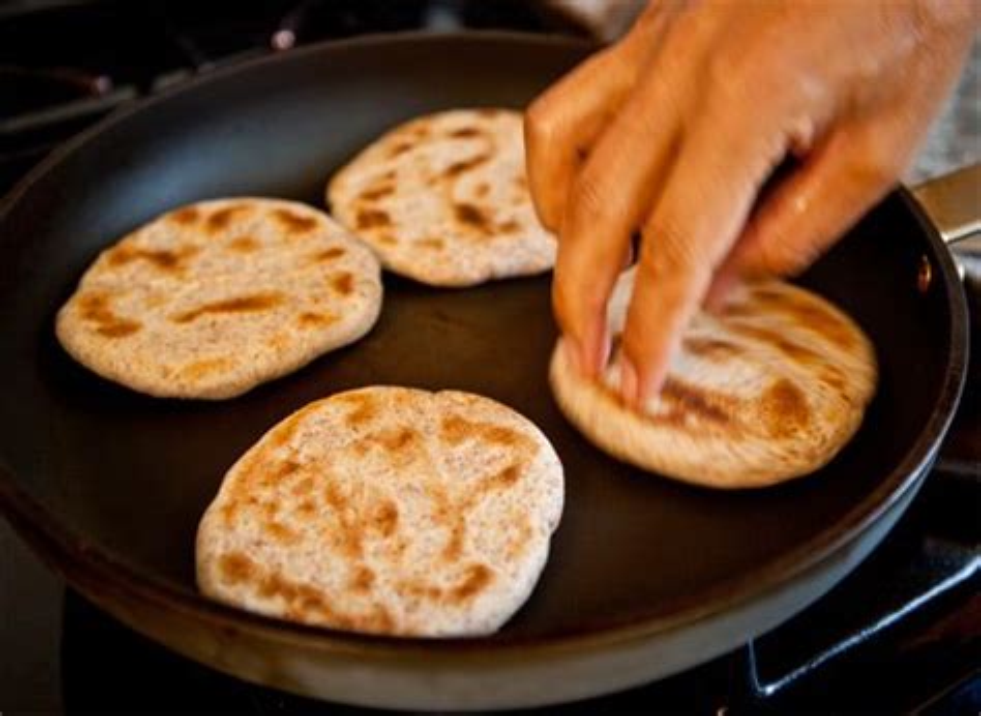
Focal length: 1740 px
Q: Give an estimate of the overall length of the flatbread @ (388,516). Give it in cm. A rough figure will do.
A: I'd put the flatbread @ (388,516) at 10 cm.
